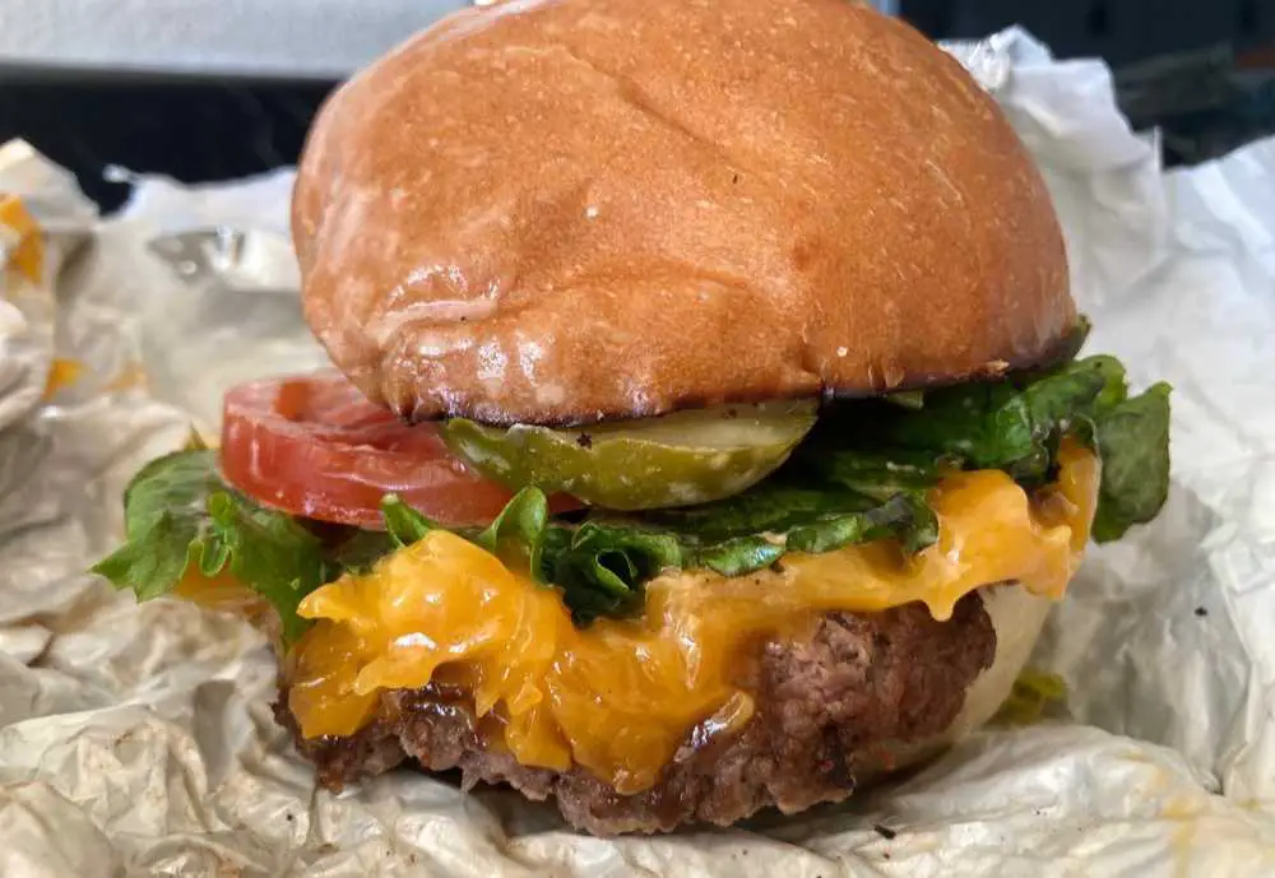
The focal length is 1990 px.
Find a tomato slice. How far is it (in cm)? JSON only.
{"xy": [346, 456], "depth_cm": 27.5}
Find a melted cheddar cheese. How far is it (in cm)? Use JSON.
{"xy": [666, 646], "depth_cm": 25.1}
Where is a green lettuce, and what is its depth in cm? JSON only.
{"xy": [722, 533], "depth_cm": 25.7}
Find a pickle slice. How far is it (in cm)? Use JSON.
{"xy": [640, 454], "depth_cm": 24.6}
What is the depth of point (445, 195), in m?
0.26
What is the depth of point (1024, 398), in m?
0.27
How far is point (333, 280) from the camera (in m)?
0.27
